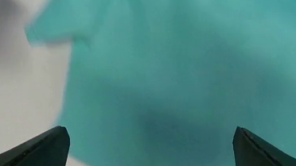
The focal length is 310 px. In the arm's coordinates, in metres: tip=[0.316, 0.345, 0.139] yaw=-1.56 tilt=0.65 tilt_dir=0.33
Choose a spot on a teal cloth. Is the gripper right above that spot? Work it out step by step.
Teal cloth: at (227, 56)
Going straight down, the gripper lands at: (188, 83)
Error right in the image ≈ 0.030 m
Error up in the image ≈ 0.024 m
Image right, in the arm's axes = (cos(yaw), sin(yaw)) = (cos(-1.56), sin(-1.56)) = (0.011, -1.000)
Image up, in the arm's axes = (-sin(yaw), cos(yaw)) = (1.000, 0.011)
Move = error right × image right + error up × image up = 0.030 × (0.011, -1.000) + 0.024 × (1.000, 0.011) = (0.024, -0.030) m
New position = tip + move = (0.316, 0.345) + (0.024, -0.030) = (0.340, 0.315) m
Length of the move = √(0.024² + (-0.030)²) = 0.038 m
Lined up (within 0.02 m)? 0.038 ≥ 0.02, so no
